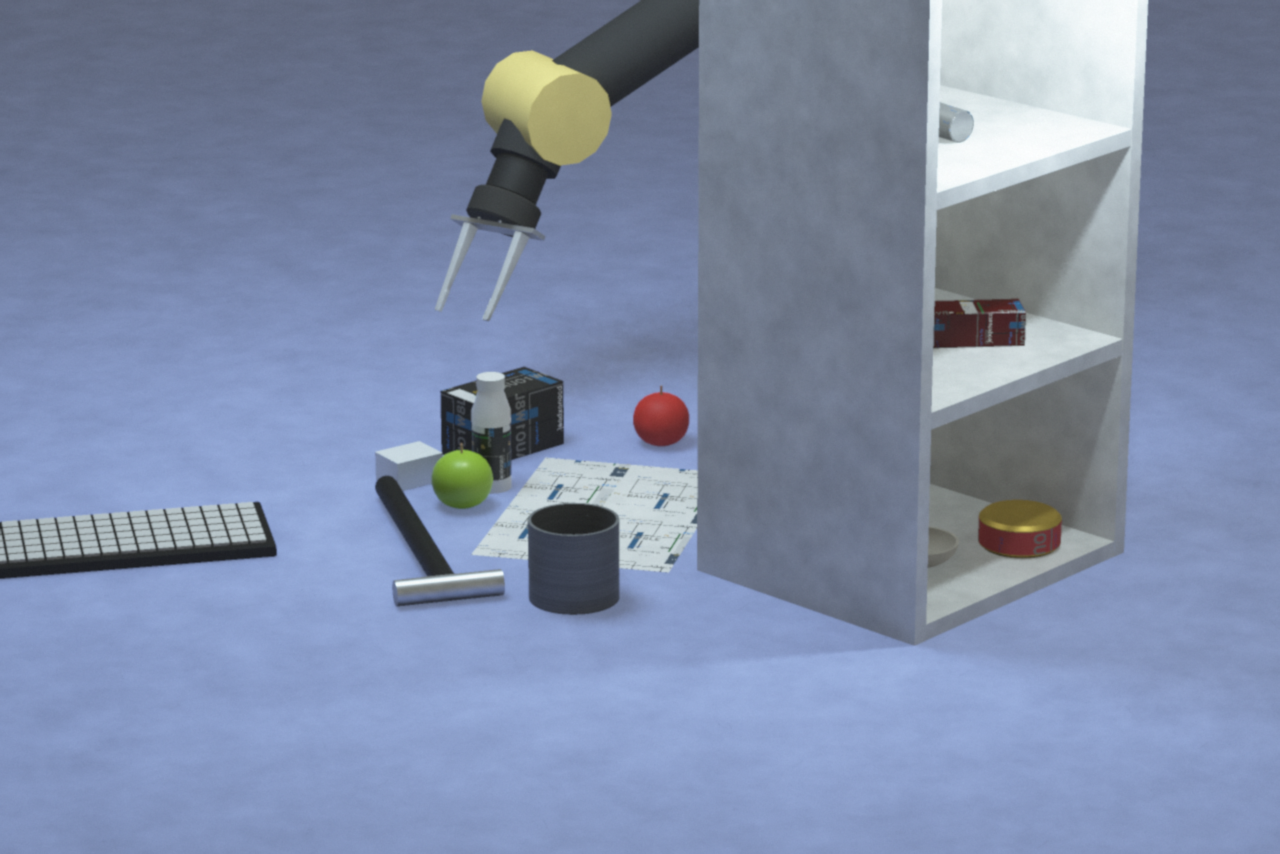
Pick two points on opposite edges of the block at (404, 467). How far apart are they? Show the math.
Physical span ≈ 6.9 cm
Endpoints: (376, 474), (438, 459)
Span in the image = √((438 - 376)² + (474 - 459)²) = 64 px
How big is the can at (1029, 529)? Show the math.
Physical span ≈ 8.4 cm
Endpoints: (978, 529), (1061, 529)
Span in the image = 1061 - 978 = 83 px
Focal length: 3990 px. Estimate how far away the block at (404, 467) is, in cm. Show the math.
Distance from the camera = focal length · physical span / span in the image = 3990 · 6.9 / 64 = 430.2 cm
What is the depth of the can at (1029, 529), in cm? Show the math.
Distance from the camera = focal length · physical span / span in the image = 3990 · 8.4 / 83 = 403.8 cm
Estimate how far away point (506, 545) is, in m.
4.153
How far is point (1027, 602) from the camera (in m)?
4.006
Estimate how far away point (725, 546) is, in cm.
405.0
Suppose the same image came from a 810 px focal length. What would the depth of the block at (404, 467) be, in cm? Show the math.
Distance from the camera = focal length · physical span / span in the image = 810 · 6.9 / 64 = 87.3 cm
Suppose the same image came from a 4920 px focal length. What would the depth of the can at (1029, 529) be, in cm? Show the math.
Distance from the camera = focal length · physical span / span in the image = 4920 · 8.4 / 83 = 497.9 cm
